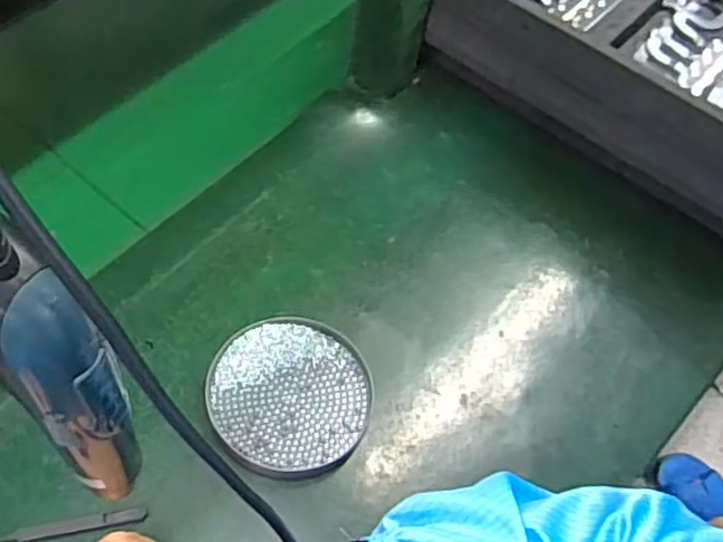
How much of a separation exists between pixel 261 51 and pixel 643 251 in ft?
1.247

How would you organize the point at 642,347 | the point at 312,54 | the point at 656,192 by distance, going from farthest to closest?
1. the point at 312,54
2. the point at 656,192
3. the point at 642,347

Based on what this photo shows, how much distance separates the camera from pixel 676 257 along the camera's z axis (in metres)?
0.612

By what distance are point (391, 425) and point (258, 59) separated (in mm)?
383

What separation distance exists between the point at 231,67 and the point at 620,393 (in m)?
0.439

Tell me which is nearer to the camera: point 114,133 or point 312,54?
point 114,133

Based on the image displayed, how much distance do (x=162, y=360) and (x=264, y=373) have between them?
75mm

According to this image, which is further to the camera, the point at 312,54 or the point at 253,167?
the point at 312,54

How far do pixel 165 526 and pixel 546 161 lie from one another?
441 millimetres

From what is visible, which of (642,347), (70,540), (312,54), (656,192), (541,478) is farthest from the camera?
(312,54)

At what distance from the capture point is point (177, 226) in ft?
1.865

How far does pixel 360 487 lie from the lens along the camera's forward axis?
45.6 cm

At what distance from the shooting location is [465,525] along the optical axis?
399 millimetres

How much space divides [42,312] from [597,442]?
1.339 ft

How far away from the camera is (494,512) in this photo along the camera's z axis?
0.400 metres

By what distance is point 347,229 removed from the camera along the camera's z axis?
589 mm

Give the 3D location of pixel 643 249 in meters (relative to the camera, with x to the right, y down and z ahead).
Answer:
(0.222, -0.014, 0.615)

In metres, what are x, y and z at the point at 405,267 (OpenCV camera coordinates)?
(0.032, -0.001, 0.571)

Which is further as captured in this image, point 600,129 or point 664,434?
point 600,129

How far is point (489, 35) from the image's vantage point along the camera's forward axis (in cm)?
61.9

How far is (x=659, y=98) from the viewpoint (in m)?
0.554

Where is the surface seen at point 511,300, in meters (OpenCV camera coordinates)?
(0.111, 0.025, 0.562)

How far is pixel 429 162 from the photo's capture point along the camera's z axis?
25.02 inches
